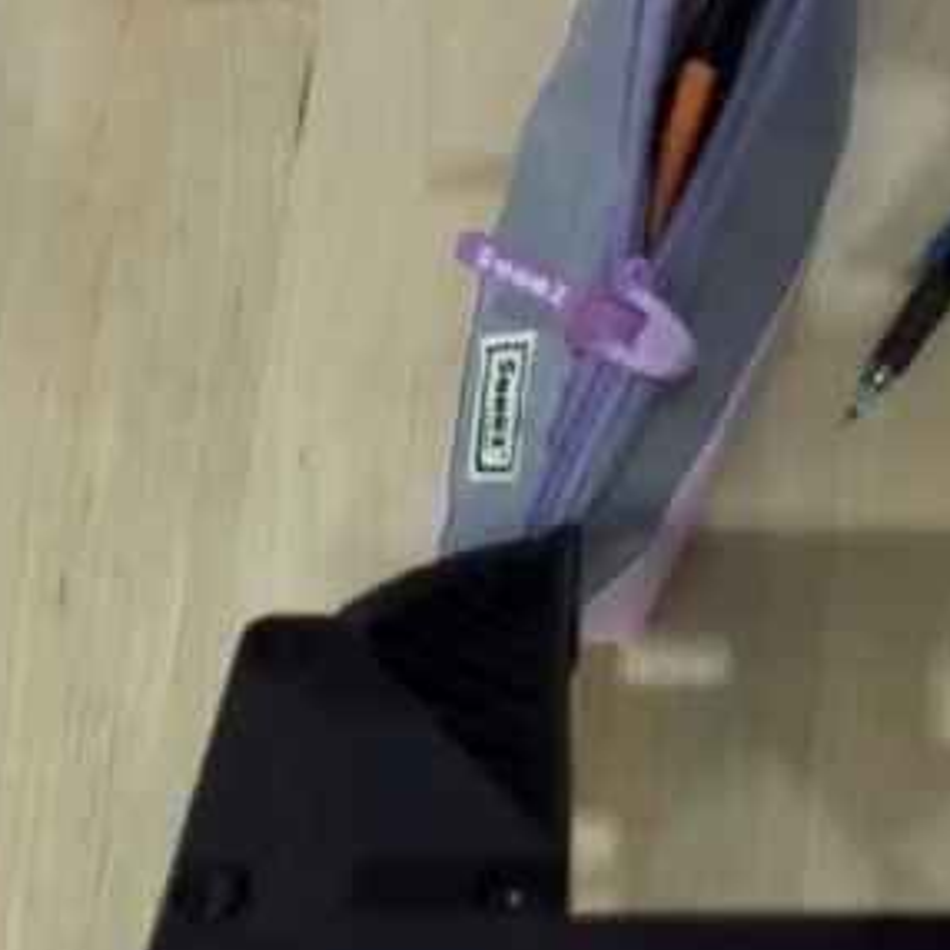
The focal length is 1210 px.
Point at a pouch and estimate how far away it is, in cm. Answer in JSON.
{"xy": [626, 330], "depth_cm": 27.2}
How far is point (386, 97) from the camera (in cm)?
39.2
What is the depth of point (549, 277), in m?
0.28
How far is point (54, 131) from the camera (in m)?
0.40
